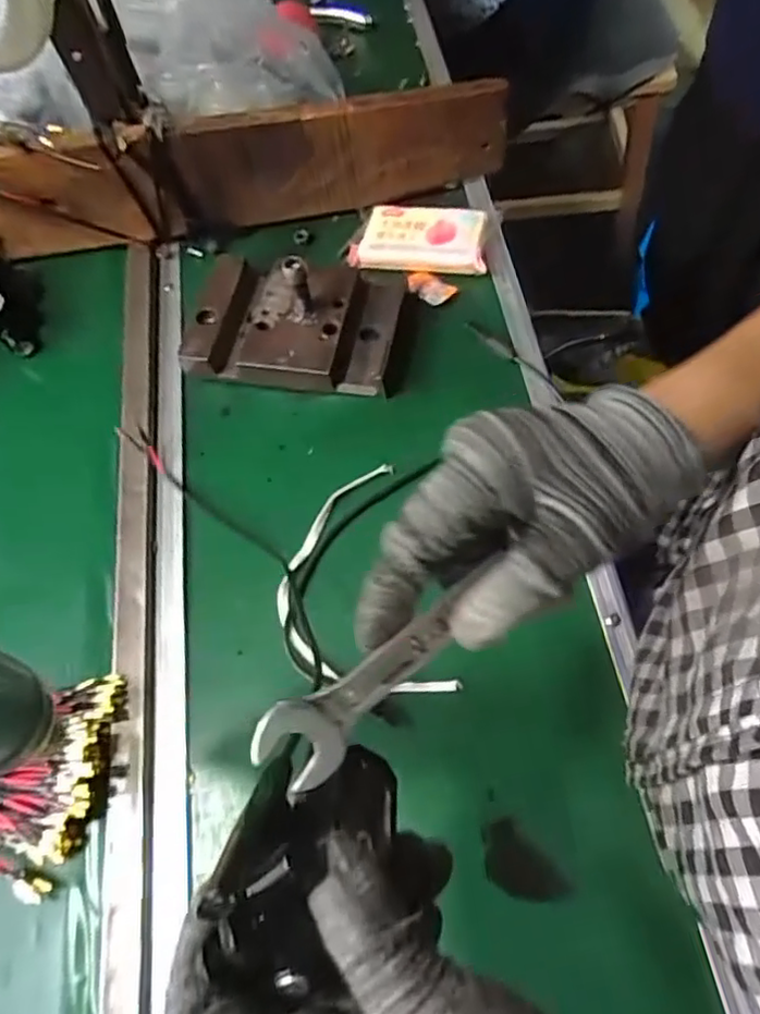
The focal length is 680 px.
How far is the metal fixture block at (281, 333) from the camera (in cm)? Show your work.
Opposite edges: (194, 308), (406, 340)
Physical size ≈ 15.8 cm
Size in pixels = √((406 − 194)² + (340 − 308)²) = 214 px
Depth = focal length × physical size ÷ size in pixels = 680 × 15.8 ÷ 214 = 50.2 cm
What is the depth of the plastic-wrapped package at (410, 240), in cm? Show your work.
Opposite edges: (349, 259), (487, 266)
Physical size ≈ 11.0 cm
Size in pixels = √((487 − 349)² + (266 − 259)²) = 138 px
Depth = focal length × physical size ÷ size in pixels = 680 × 11.0 ÷ 138 = 54.2 cm
